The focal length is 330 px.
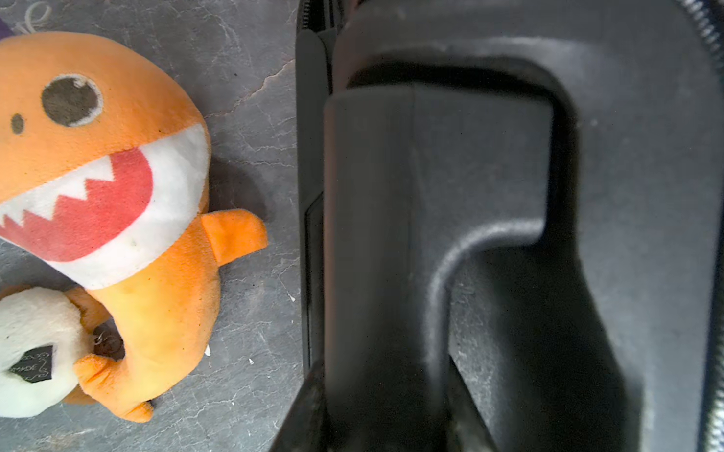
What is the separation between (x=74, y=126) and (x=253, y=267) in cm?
13.2

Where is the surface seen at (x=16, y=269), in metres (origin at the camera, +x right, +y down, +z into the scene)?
(-0.236, 0.027, 0.245)

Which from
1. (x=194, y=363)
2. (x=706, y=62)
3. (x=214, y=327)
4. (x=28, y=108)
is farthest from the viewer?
(x=214, y=327)

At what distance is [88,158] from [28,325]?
0.440 ft

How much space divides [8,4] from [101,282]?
0.201 meters

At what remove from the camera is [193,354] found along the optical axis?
22.5 centimetres

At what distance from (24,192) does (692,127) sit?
23.1cm

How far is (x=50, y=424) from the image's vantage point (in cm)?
26.1

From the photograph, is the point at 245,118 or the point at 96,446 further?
the point at 96,446

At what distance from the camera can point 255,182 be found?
0.803ft

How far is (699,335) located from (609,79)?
0.181 ft

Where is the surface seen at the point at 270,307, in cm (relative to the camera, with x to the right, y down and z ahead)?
(-6.7, 5.6, 25.8)

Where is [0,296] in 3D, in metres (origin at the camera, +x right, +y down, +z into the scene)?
(-0.226, 0.040, 0.226)

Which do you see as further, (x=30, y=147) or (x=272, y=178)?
(x=272, y=178)

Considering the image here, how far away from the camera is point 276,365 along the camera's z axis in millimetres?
264

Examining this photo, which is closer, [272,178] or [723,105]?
[723,105]

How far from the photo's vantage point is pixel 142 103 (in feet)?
0.537

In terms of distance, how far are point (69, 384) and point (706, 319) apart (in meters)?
0.319

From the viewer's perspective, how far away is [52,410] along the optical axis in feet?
0.853

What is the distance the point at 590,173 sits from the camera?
0.195 ft

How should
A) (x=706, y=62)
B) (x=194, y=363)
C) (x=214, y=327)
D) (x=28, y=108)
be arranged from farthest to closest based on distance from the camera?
(x=214, y=327) > (x=194, y=363) > (x=28, y=108) > (x=706, y=62)

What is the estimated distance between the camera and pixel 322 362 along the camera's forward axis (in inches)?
3.76

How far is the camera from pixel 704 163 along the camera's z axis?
0.190 feet
